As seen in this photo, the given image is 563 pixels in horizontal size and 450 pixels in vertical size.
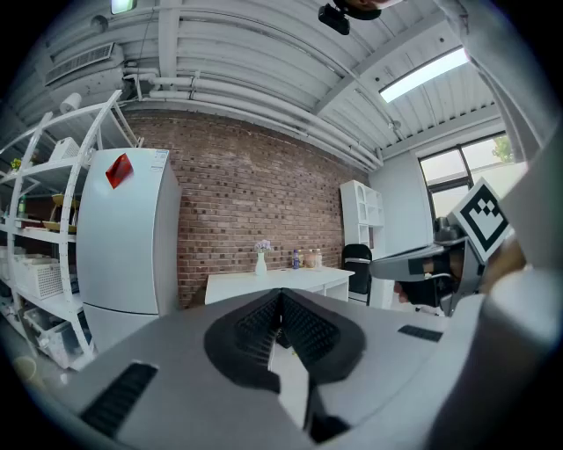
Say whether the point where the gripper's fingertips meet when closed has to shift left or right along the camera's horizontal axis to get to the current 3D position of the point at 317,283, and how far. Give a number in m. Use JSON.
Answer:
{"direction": "right", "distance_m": 0.249}

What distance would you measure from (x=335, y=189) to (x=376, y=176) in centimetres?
148.1

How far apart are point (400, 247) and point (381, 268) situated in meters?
2.914

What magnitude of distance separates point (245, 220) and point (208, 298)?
2.720 ft

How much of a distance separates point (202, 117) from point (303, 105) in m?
1.408

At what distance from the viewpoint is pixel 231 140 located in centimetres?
134.1

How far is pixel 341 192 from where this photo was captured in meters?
1.981

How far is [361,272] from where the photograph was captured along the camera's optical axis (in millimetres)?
1529

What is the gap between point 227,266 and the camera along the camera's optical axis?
116.4cm

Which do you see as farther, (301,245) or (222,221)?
(301,245)

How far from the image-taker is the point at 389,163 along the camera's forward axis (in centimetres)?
230.1

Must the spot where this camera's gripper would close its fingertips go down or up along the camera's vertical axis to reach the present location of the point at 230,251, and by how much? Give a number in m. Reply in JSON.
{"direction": "down", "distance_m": 0.217}

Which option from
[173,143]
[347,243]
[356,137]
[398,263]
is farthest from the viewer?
[356,137]

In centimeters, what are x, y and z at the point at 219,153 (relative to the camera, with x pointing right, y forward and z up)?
(-67.0, 126.0, 75.3)

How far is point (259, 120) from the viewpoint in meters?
1.489

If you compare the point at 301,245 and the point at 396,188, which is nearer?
the point at 301,245

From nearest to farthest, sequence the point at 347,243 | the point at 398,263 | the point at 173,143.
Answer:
the point at 398,263, the point at 173,143, the point at 347,243

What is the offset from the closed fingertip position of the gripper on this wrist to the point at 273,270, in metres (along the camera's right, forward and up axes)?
(-0.100, 1.234, -0.439)

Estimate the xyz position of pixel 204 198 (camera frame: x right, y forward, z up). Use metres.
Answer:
(-0.733, 1.149, 0.238)

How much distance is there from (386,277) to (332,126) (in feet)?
6.802

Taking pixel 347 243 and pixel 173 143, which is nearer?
pixel 173 143

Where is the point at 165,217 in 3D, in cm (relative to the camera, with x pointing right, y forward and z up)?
(-70.3, 65.7, 3.5)

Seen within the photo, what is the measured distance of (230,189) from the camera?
1274 mm

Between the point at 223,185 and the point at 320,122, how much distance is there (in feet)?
4.803

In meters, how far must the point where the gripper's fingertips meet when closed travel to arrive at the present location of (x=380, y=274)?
0.131

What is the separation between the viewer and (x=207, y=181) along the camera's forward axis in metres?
1.175

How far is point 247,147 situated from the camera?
1.424m
